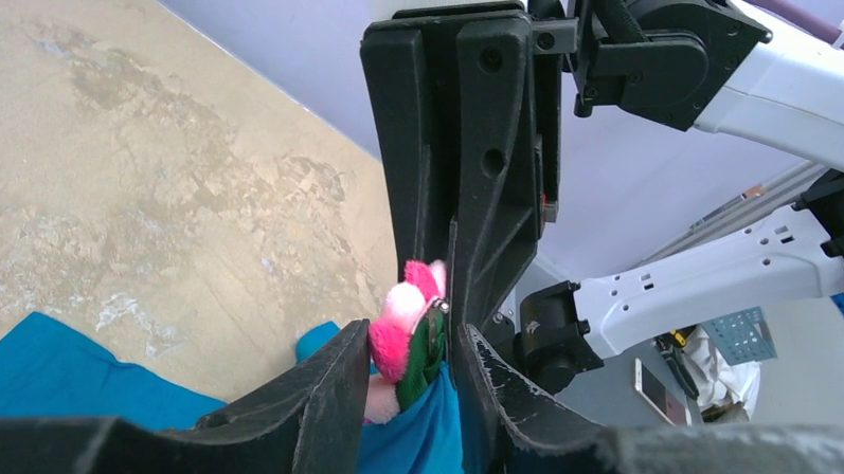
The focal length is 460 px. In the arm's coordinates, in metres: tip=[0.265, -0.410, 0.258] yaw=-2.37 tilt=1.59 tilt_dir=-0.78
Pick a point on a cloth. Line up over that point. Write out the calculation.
Cloth: pixel (51, 375)
Spot straight below the gripper: (413, 331)
Offset right in the image ≈ -0.105 m
Offset up in the image ≈ 0.052 m (measured parallel to the ground, though from here the point appears below the landing spot)
Image right, in the arm's axes = (cos(yaw), sin(yaw)) = (cos(-2.37), sin(-2.37)) = (-0.717, -0.697)
Image up, in the arm's axes = (-sin(yaw), cos(yaw)) = (0.697, -0.717)
Move = offset right × image right + offset up × image up = -0.105 × (-0.717, -0.697) + 0.052 × (0.697, -0.717) = (0.112, 0.036) m
Target = tip + move = (0.265, -0.410) + (0.112, 0.036) = (0.377, -0.374) m
Length of the move = √(0.112² + 0.036²) = 0.118 m
Already lined up (within 0.02 m)? 0.118 ≥ 0.02, so no
